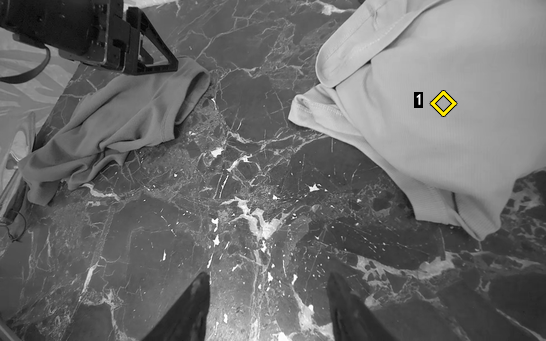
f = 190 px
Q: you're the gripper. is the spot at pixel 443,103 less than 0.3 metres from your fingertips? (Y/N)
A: Y
